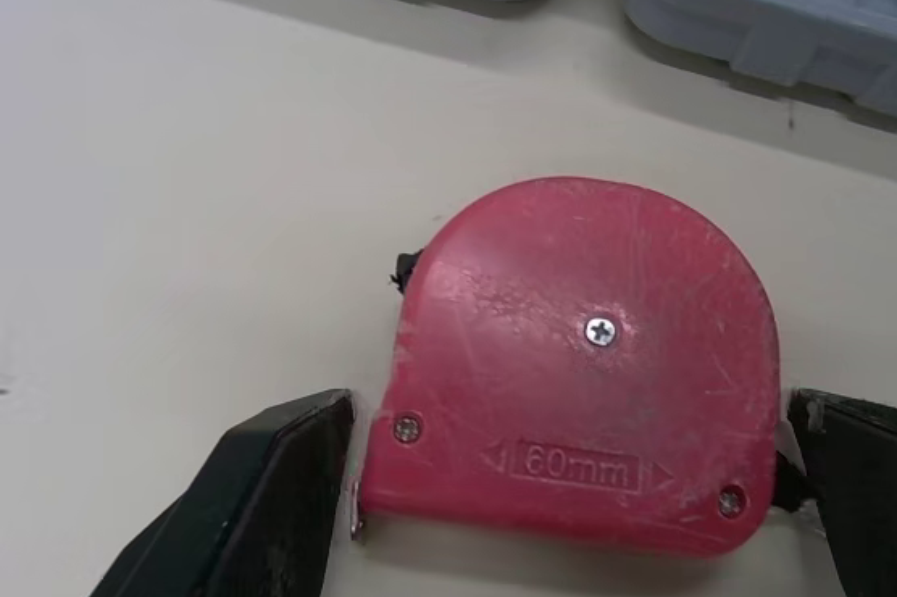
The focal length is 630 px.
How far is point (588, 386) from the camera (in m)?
0.084
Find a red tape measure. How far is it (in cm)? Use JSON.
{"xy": [589, 365], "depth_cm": 8.4}
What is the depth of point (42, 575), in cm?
9.2
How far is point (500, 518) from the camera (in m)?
0.080
